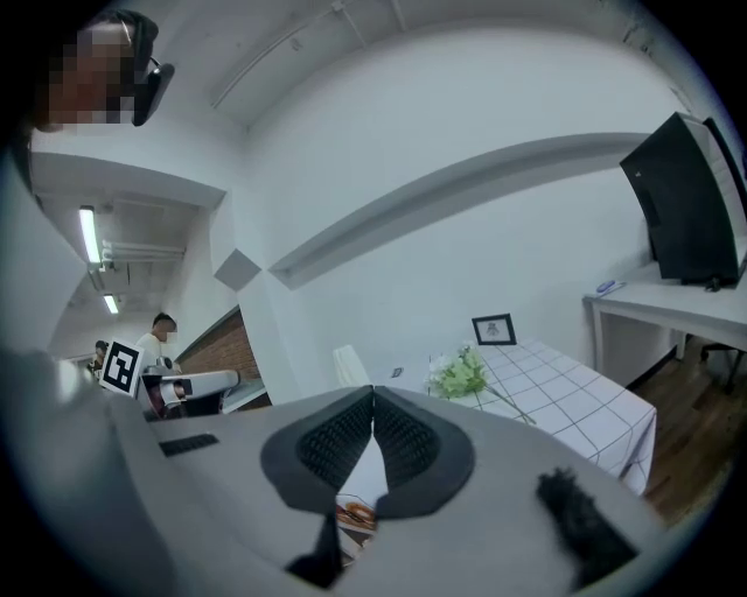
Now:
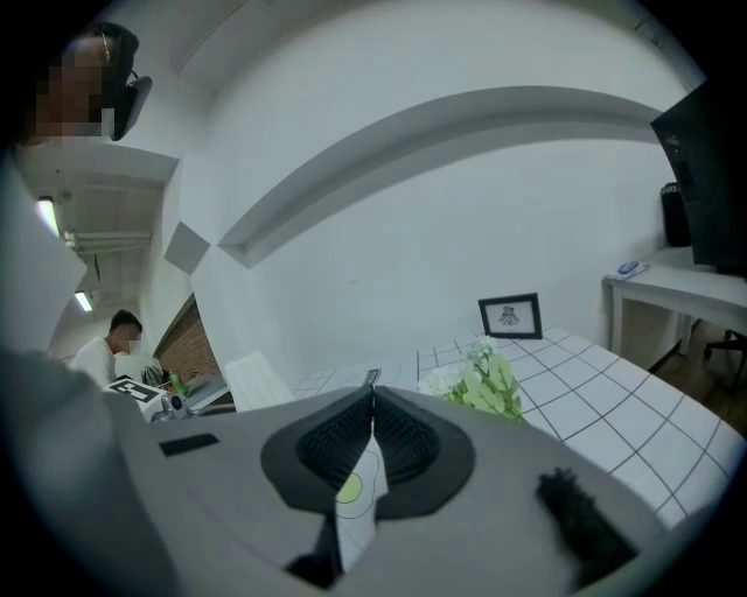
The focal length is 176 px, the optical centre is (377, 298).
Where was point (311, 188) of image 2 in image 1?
[348, 231]
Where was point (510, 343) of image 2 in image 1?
[494, 348]
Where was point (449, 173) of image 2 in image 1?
[453, 222]
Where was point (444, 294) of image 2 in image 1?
[449, 314]
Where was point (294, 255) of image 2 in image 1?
[334, 282]
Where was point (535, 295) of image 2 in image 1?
[508, 314]
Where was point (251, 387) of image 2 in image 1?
[347, 361]
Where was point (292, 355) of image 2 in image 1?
[327, 361]
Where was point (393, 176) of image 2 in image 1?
[411, 225]
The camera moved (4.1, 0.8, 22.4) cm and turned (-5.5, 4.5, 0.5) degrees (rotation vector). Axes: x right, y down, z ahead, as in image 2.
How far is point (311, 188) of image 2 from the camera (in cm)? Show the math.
Match in image 1: (348, 231)
Lens distortion: too large to triangulate
Depth by eye ≈ 63.2 cm
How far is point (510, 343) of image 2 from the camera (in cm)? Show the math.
Match in image 1: (494, 348)
Lens distortion: too large to triangulate
Depth by eye ≈ 36.9 cm
